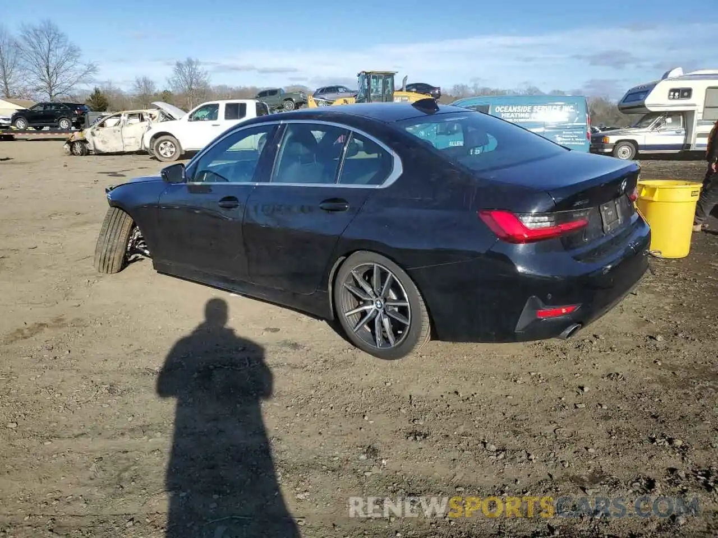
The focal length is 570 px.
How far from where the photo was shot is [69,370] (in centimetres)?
386

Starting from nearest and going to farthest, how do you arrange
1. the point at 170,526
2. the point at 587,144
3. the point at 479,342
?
the point at 170,526, the point at 479,342, the point at 587,144

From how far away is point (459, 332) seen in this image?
134 inches

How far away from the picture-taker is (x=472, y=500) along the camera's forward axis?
251cm

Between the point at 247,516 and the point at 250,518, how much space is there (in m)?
0.02

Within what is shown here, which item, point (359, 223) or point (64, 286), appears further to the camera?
point (64, 286)

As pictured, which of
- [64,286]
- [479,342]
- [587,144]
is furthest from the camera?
[587,144]

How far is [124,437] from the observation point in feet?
10.1

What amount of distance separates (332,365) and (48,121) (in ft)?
120

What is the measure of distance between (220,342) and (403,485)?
2.10 metres

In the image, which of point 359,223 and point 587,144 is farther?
point 587,144

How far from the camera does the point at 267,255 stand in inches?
165

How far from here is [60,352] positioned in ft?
13.6

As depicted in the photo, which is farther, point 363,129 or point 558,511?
point 363,129

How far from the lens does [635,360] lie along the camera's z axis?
3.72 meters

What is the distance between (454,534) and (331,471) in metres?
0.68

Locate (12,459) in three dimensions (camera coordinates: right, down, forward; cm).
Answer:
(-177, 97, 291)

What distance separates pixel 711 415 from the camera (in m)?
3.04

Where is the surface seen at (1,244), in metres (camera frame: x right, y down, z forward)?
(-4.56, -0.31, 7.26)

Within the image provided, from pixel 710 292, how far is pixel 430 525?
3.80m

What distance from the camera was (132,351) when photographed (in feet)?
13.6

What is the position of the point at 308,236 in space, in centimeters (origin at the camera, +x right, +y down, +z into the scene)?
(-34, -22, 389)

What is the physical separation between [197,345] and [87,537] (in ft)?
6.32
